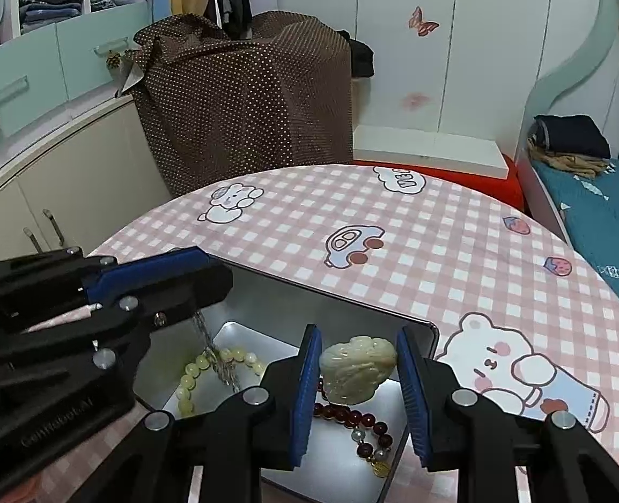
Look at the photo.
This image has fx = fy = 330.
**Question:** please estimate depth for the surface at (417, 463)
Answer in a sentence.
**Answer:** The surface at (417, 463) is at a depth of 15 cm.

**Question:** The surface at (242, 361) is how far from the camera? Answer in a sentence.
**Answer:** The distance from the camera to the surface at (242, 361) is 21 cm.

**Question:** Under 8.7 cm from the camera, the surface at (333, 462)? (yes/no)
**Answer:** no

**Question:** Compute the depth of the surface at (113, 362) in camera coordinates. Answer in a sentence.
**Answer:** Relative to the camera, the surface at (113, 362) sits at a depth of 7 cm.

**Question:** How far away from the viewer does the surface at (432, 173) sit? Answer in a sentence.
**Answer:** From the viewpoint of this photo, the surface at (432, 173) is 115 cm away.

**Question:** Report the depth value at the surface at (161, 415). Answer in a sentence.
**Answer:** The surface at (161, 415) is at a depth of 7 cm.

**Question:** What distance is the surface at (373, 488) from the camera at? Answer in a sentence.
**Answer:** In camera coordinates, the surface at (373, 488) has a depth of 14 cm.

